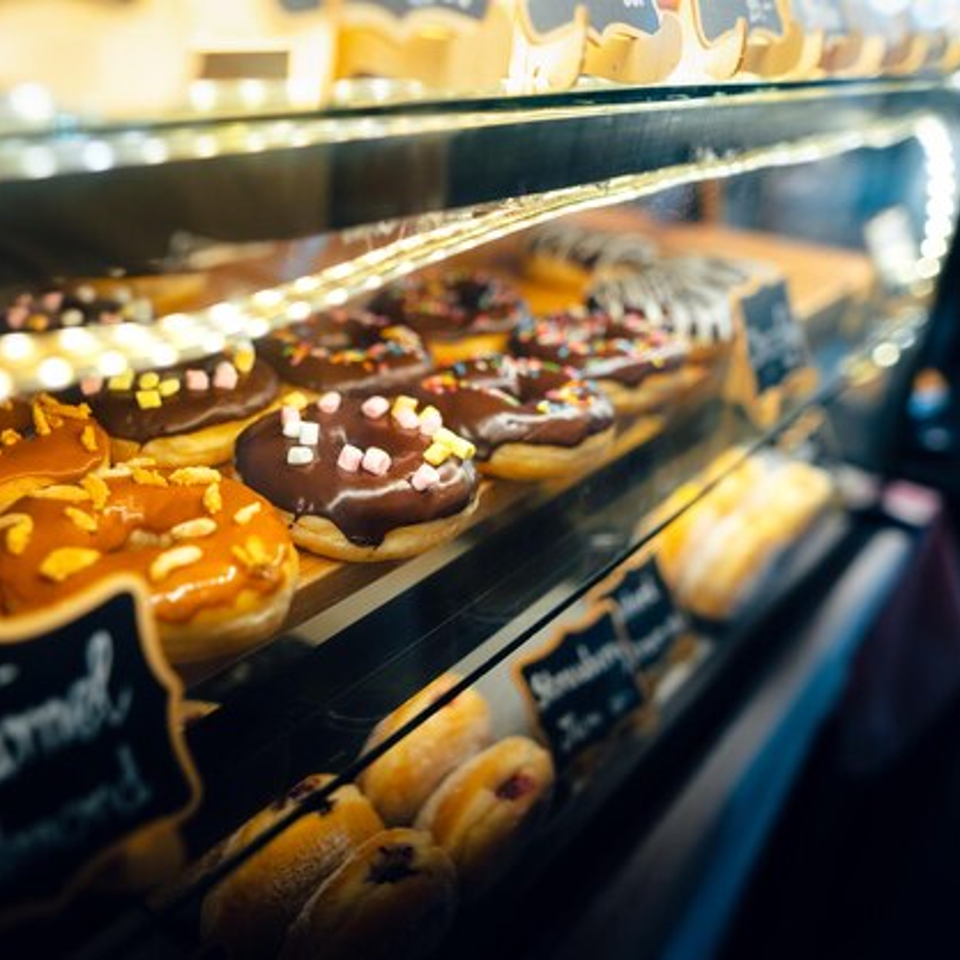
Determine whether the donut near (157, 544) is located at a distance greater than 20 centimeters from the camera. Write 1 for yes and 0 for no. -> 1
Checking: how far is the donut near (157, 544) from the spot at (438, 763)? -> 15.2 centimeters
Need depth of the chocolate glazed donut near (362, 475) from the camera. -> 43.8 centimeters
how far is the chocolate glazed donut near (362, 475) from the spot at (374, 585) in real life -> 4.2 centimeters
is the spot at (252, 58) more distant from the lens than the spot at (374, 585)
Write 1 for yes and 0 for no. -> 0
How far do you reckon the spot at (252, 58) is from the spot at (155, 424)? -> 19.8 centimeters
What depth does the camera see the spot at (438, 763) at? -> 46.8 centimeters
